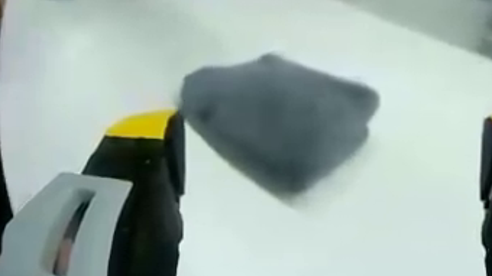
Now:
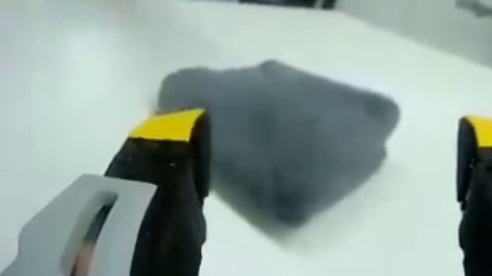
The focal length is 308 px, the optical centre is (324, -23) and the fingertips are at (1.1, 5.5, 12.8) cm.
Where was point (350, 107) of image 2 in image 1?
[339, 96]
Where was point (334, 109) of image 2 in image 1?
[326, 98]
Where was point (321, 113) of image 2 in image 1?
[316, 102]
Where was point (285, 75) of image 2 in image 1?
[283, 69]
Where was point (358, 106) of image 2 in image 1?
[345, 95]
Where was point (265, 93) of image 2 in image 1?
[267, 85]
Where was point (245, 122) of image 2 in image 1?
[254, 111]
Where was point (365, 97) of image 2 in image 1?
[351, 87]
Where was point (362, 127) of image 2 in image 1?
[349, 113]
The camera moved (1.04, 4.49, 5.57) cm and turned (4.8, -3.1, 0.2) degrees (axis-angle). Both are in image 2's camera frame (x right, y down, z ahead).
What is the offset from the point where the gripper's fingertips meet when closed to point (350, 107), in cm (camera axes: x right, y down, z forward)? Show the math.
Match in image 1: (339, 96)
Lens distortion: small
Corrected for the turn = (339, 96) rotated by (-4.8, 3.1, -0.2) degrees = (357, 127)
Disparity in y = 127 − 107 = 20 px
Pixels from centre = 127 − (-23) = 150 px
Depth = (focal length × move down − pixels from centre × move ahead) ÷ disparity = (308 × 4.49 − 150 × 5.57) ÷ 20 = (1382.92 − 835.5) ÷ 20 = 547.42 ÷ 20 = 27.4 cm
Right of the camera ≈ 2.5 cm
Down from the camera ≈ 12.4 cm
Offset = (right, down, depth) − fingertips = (2.5, 12.4, 27.4) − (1.1, 5.5, 12.8) = (1.4, 6.9, 14.6) cm
Is that point where the fingertips would close? no
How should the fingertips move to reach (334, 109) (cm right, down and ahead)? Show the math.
Match in image 1: (326, 98)
Lens distortion: small
Corrected for the turn = (326, 98) rotated by (-4.8, 3.1, -0.2) degrees = (344, 129)
Disparity in y = 129 − 109 = 20 px
Pixels from centre = 129 − (-23) = 152 px
Depth = (focal length × move down − pixels from centre × move ahead) ÷ disparity = (308 × 4.49 − 152 × 5.57) ÷ 20 = (1382.92 − 846.64) ÷ 20 = 536.28 ÷ 20 = 26.8 cm
Right of the camera ≈ 1.0 cm
Down from the camera ≈ 12.3 cm
Offset = (right, down, depth) − fingertips = (1.0, 12.3, 26.8) − (1.1, 5.5, 12.8) = (-0.1, 6.8, 14.0) cm
Is that point where the fingertips would close? no
